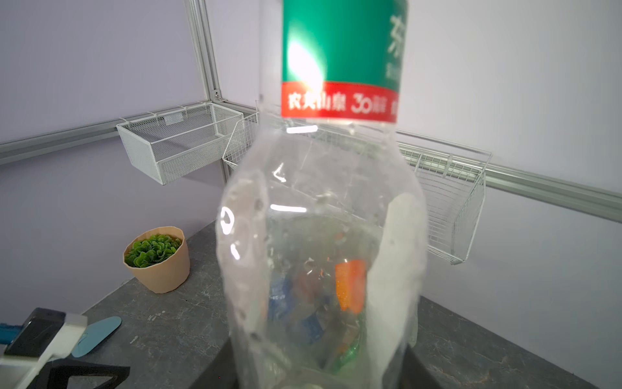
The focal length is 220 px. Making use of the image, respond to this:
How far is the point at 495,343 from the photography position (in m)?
0.532

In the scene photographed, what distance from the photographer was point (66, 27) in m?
0.428

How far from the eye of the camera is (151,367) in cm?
46.8

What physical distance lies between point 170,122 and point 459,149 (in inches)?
28.30

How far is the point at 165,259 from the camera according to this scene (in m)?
0.563

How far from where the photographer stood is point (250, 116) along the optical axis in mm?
644

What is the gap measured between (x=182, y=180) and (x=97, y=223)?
0.232m

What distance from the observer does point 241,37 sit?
580mm

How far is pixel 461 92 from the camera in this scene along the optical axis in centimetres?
38.7

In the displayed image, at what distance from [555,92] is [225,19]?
71.1 cm

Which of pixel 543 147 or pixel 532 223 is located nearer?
pixel 543 147

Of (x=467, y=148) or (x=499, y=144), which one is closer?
(x=499, y=144)

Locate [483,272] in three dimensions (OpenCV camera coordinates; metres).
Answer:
(0.396, 0.186, 0.510)

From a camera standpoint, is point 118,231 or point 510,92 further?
point 118,231

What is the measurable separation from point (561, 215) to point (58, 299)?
108.9 cm

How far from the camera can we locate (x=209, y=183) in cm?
82.1

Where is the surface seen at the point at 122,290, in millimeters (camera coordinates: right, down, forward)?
(-528, 266, 599)
